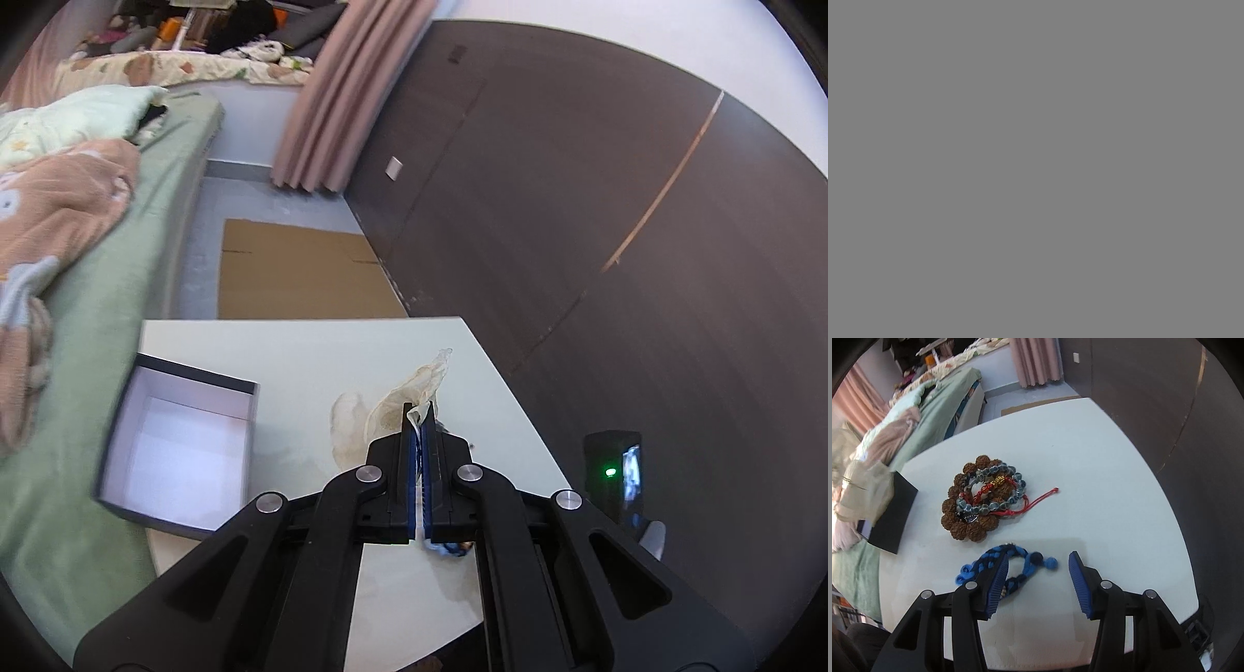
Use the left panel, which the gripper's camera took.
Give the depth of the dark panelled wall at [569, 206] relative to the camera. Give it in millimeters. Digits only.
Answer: 699
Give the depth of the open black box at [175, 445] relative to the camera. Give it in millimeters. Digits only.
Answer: 190
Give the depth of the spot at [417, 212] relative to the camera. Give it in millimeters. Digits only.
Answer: 1192
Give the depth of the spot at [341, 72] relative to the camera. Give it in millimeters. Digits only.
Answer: 1084
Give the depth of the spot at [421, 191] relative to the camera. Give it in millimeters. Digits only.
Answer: 1172
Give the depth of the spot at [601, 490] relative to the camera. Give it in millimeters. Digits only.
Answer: 159
